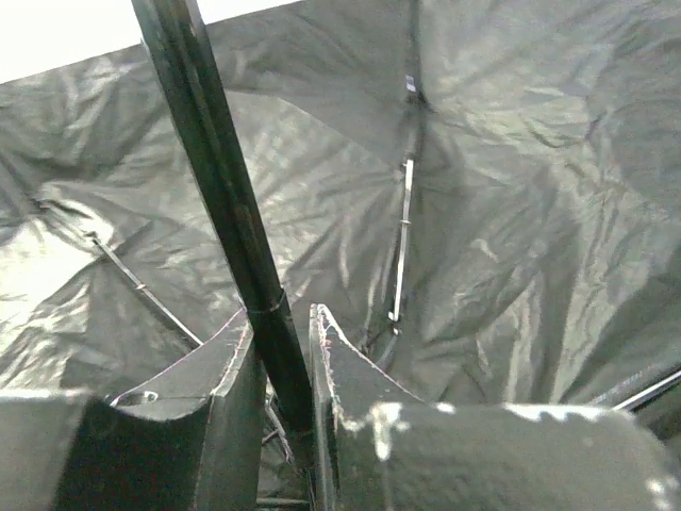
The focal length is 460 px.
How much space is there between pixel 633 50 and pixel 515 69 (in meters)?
0.093

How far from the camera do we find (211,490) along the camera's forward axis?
6.1cm

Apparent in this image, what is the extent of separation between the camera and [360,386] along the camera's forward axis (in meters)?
0.081

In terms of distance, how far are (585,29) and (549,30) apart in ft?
0.097

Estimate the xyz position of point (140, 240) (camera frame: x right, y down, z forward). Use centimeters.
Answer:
(-15.5, -1.2, 34.6)

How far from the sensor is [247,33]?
1.412 ft

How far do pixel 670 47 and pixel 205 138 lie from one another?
461 millimetres

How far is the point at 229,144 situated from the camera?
74 mm

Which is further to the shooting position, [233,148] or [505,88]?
[505,88]

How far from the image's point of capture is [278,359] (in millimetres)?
100

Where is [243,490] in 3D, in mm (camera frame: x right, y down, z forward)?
(-18, 44, 85)

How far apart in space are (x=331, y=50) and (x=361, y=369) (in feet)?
1.349

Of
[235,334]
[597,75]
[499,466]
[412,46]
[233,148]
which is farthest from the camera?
[412,46]

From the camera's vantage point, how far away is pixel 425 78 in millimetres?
438

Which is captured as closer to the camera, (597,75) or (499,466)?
(499,466)

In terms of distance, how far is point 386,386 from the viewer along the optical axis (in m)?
0.083

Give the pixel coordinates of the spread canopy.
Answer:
(548, 213)

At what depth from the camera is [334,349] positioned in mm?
101
